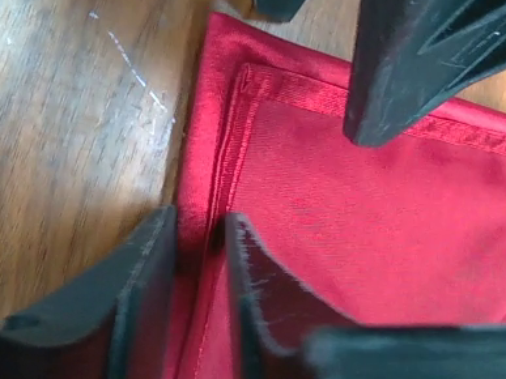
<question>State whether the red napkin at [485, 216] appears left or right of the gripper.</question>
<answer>right</answer>
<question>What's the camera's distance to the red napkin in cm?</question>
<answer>about 21.0 centimetres</answer>
